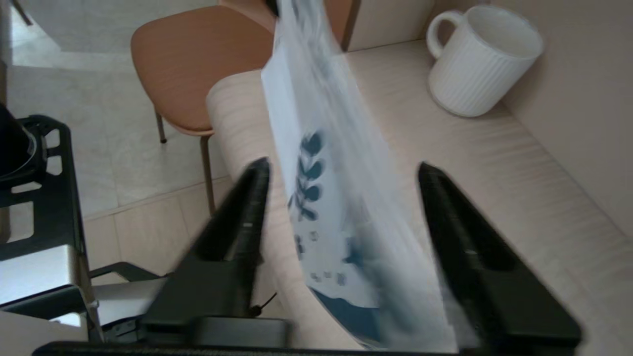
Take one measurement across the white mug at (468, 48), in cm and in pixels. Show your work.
Real size ≈ 12.3 cm
Endpoints: (435, 18), (510, 87)
Size in the image = sqrt((510 - 435)^2 + (87 - 18)^2) = 102 px
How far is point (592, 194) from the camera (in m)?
0.34
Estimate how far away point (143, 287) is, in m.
0.63
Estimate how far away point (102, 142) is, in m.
1.17
